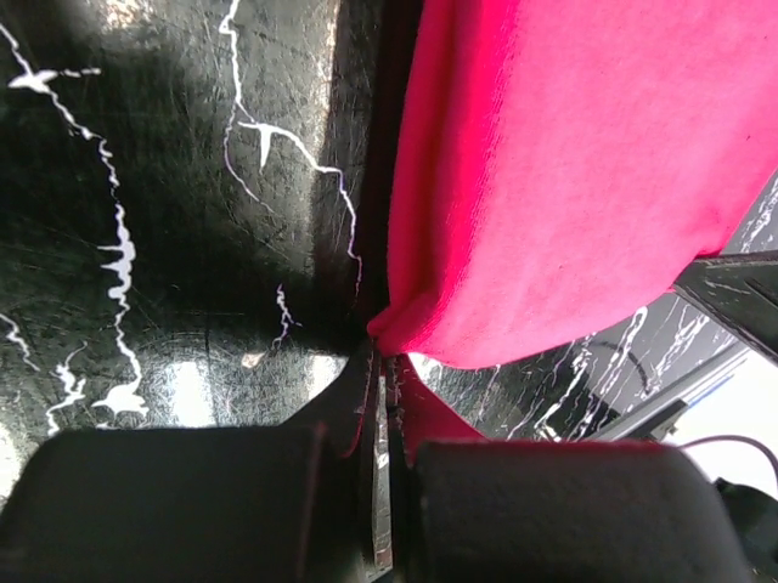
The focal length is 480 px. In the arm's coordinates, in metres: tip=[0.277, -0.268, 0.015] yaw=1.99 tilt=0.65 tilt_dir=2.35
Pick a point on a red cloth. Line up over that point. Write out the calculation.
Red cloth: pixel (590, 142)
Where the gripper would land: (374, 346)
Gap right in the image ≈ 0.070 m
Gap up in the image ≈ 0.058 m
Image right, in the arm's axes = (cos(yaw), sin(yaw)) = (cos(1.99), sin(1.99)) = (-0.407, 0.913)
Image up, in the arm's axes = (-sin(yaw), cos(yaw)) = (-0.913, -0.407)
Move = gap right × image right + gap up × image up = 0.070 × (-0.407, 0.913) + 0.058 × (-0.913, -0.407) = (-0.081, 0.040) m
Target = tip + move = (0.277, -0.268) + (-0.081, 0.040) = (0.196, -0.228) m
Length of the move = √((-0.081)² + 0.040²) = 0.090 m
Lined up to begin with (within 0.02 m)? 0.090 ≥ 0.02, so no
